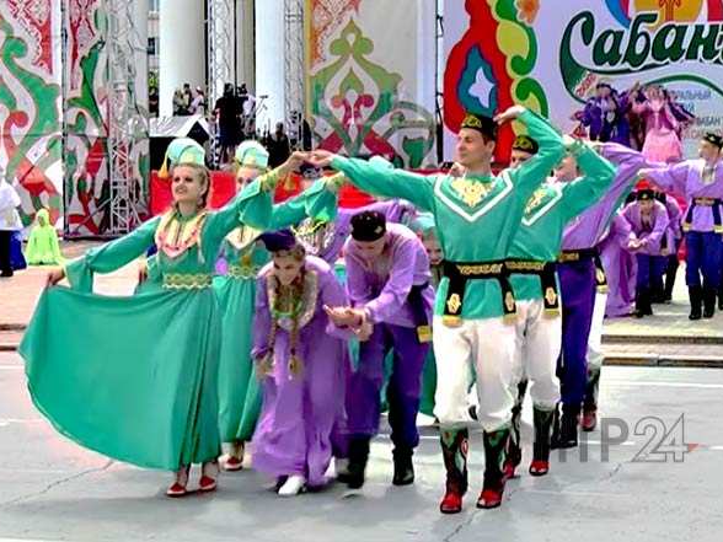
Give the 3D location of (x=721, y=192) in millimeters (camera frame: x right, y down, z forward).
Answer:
(3713, -813, 15256)

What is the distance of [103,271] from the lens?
836cm

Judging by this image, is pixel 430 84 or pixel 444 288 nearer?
pixel 444 288

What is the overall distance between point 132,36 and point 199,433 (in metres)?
19.9

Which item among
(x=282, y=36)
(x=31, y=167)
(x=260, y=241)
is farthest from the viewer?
(x=282, y=36)

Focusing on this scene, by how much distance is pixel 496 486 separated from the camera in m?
7.56

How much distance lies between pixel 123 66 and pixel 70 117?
1.30 metres

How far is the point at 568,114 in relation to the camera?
92.3 ft

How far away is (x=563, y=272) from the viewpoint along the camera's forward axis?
900cm

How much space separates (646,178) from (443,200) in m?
7.32

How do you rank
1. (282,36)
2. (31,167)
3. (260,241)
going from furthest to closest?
(282,36), (31,167), (260,241)

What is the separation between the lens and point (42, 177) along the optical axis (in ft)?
86.0

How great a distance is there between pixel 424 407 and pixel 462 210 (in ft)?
9.71

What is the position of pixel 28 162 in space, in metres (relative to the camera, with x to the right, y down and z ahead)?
(-5.88, -1.91, 26.10)

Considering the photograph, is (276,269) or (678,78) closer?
(276,269)

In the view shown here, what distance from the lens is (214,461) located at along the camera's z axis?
8092mm

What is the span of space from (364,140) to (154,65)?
36.3m

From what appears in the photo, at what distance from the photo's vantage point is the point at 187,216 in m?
8.05

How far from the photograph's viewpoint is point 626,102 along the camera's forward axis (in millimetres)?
26914

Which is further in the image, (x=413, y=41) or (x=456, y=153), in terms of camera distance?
(x=413, y=41)

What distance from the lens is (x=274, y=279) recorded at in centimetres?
813

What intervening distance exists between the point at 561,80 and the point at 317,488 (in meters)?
21.1

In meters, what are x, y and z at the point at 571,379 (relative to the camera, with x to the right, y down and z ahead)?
(1.28, 0.66, 9.03)
